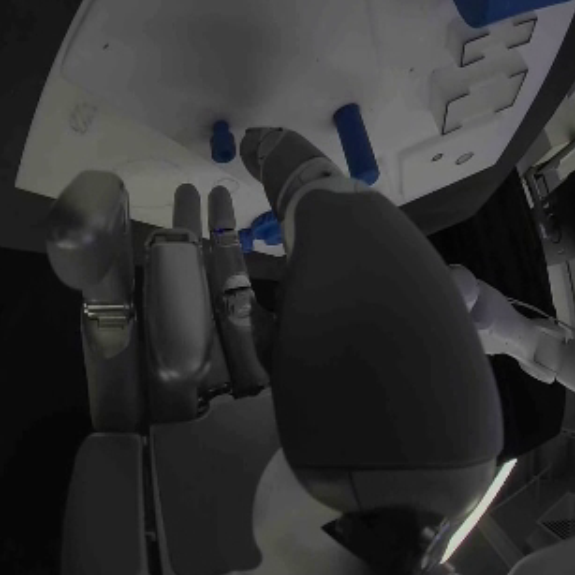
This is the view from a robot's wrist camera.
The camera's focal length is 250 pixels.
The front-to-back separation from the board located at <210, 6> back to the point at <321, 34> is 2.1 centimeters.
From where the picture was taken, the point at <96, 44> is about 5.4 centimeters away.
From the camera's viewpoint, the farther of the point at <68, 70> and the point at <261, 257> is the point at <261, 257>.
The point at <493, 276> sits 121.8 centimeters from the camera.
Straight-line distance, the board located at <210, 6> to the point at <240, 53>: 2.2 centimeters.
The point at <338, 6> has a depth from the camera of 7.0 centimeters.
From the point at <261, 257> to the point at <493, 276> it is 149.8 centimeters.
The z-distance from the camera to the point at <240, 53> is 8.0 centimeters.
